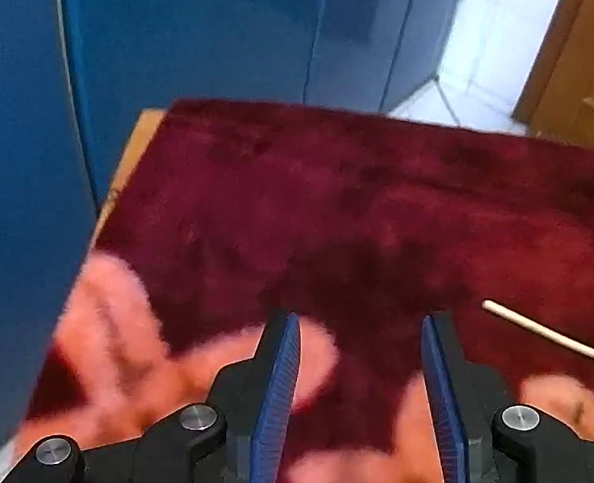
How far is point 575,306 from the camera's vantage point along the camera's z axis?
244 millimetres

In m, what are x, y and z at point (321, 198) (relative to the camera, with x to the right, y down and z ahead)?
(0.014, -0.024, 0.277)

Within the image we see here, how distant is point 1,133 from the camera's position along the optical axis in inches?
16.97

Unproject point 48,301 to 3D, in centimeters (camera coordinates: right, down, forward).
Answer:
(-34.7, 8.9, 62.2)

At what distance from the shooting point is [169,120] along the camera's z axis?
1.007 feet

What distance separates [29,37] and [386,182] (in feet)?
1.213

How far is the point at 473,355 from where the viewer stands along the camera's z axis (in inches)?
8.67

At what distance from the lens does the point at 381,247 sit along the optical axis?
10.19 inches

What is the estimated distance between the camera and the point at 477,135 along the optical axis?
34.0 cm

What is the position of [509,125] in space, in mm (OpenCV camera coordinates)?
(677, -368, 1444)

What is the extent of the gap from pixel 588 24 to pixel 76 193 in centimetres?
126.7

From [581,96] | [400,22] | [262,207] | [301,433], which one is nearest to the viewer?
[301,433]

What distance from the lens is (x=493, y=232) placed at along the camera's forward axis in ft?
0.904

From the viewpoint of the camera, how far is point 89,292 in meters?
0.218

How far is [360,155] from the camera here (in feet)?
1.005

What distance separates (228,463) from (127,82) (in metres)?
0.551

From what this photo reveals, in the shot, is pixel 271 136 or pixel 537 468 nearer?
pixel 537 468

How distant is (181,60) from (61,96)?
181 millimetres

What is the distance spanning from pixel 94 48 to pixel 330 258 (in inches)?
15.29

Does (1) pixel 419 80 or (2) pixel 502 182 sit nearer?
(2) pixel 502 182

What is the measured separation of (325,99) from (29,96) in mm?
663

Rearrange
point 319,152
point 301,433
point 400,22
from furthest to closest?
point 400,22
point 319,152
point 301,433

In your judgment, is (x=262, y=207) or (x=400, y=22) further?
(x=400, y=22)
